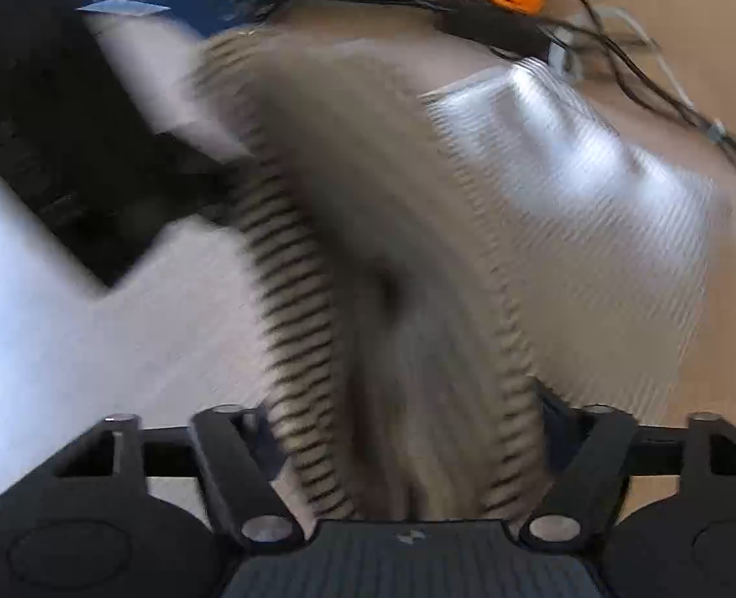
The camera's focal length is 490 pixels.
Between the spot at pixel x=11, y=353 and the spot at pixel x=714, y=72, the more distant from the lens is the spot at pixel x=714, y=72.
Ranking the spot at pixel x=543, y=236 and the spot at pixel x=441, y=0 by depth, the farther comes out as the spot at pixel x=441, y=0.
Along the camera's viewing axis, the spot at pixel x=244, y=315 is 20.4 centimeters out.
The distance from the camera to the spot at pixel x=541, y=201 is 22.7 centimeters.
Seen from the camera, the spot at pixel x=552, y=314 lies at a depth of 20.4 centimeters.
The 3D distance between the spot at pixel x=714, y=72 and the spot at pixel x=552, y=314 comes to 35.9 centimeters.
